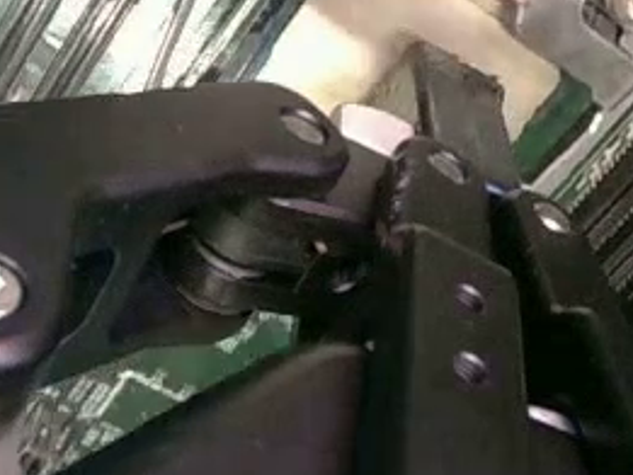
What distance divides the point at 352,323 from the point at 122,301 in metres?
0.025

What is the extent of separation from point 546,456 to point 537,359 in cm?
1.8

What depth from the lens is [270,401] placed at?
0.080m

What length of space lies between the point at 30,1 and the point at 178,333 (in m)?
0.078

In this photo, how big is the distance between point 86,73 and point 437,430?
114 mm

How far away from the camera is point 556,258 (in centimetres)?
11.6

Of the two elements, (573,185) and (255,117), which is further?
(573,185)

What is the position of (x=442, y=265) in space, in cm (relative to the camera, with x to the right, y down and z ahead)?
(1.3, 0.3, 9.6)

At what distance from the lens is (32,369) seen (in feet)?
0.231

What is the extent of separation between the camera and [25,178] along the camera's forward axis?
83 mm

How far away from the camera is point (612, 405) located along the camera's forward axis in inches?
3.53

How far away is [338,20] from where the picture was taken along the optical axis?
155 millimetres

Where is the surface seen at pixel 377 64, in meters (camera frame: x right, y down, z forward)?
(0.010, -0.029, 0.159)

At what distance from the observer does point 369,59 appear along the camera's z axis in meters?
0.159

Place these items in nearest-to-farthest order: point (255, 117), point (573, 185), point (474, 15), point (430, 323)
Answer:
point (430, 323) → point (255, 117) → point (474, 15) → point (573, 185)

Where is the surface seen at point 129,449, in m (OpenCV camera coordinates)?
(-0.013, 0.015, 0.071)

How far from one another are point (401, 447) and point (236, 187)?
39 millimetres

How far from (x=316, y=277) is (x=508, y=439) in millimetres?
42

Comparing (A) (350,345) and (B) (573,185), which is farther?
(B) (573,185)

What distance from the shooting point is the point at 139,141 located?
9.6cm

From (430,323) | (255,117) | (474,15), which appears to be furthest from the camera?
(474,15)

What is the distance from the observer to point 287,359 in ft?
0.282

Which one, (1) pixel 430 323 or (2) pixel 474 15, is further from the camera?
(2) pixel 474 15
